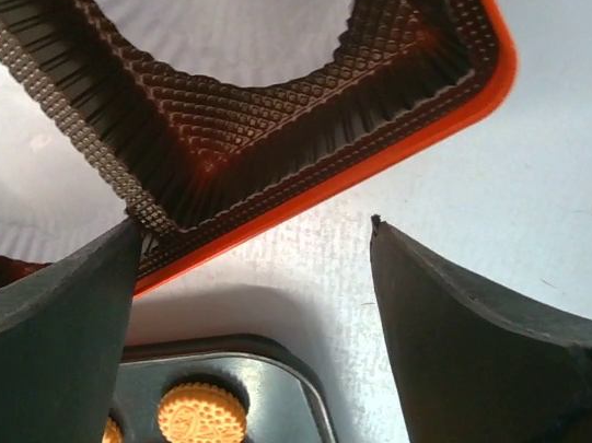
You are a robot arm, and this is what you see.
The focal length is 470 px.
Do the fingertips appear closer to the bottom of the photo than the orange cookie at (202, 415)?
No.
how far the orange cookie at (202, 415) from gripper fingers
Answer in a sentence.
The orange cookie at (202, 415) lies roughly 5.6 in from the fingertips.
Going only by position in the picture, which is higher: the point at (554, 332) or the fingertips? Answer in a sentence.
In the picture, the fingertips appear higher than the point at (554, 332).
